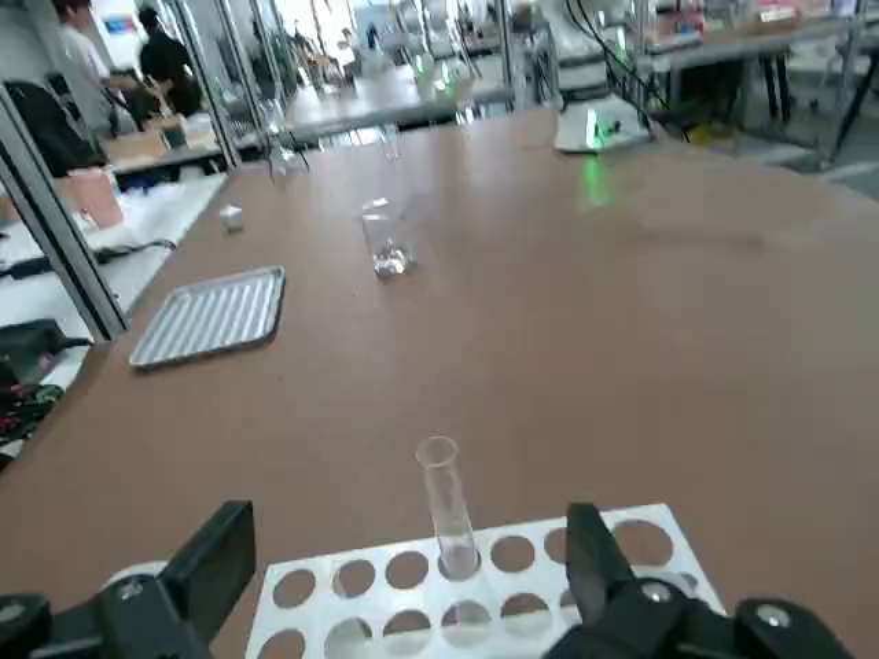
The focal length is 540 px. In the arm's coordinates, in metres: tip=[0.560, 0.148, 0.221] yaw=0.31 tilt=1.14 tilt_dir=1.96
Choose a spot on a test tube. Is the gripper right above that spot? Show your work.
Test tube: pixel (437, 452)
Spot straight below the gripper: below the image
Gap right in the image ≈ -0.007 m
Gap up in the image ≈ 0.086 m
Image right, in the arm's axes = (cos(yaw), sin(yaw)) = (cos(0.31), sin(0.31)) = (0.952, 0.305)
Image up, in the arm's axes = (-sin(yaw), cos(yaw)) = (-0.305, 0.952)
Move = gap right × image right + gap up × image up = -0.007 × (0.952, 0.305) + 0.086 × (-0.305, 0.952) = (-0.033, 0.080) m
Goal = tip + move = (0.560, 0.148) + (-0.033, 0.080) = (0.527, 0.228) m
Length of the move = √((-0.033)² + 0.080²) = 0.087 m
Lined up (within 0.02 m)? 0.087 ≥ 0.02, so no
